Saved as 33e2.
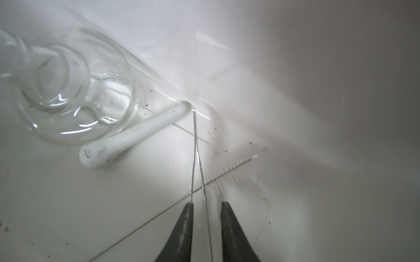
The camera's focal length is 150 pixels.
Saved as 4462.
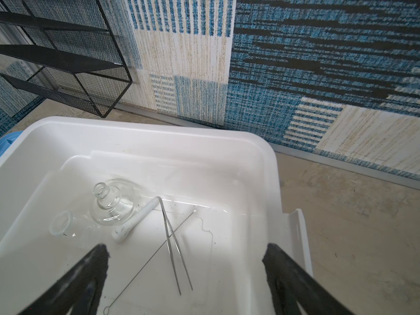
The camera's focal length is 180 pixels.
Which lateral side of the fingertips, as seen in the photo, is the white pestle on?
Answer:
Left.
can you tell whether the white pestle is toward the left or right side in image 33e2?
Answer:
Left.
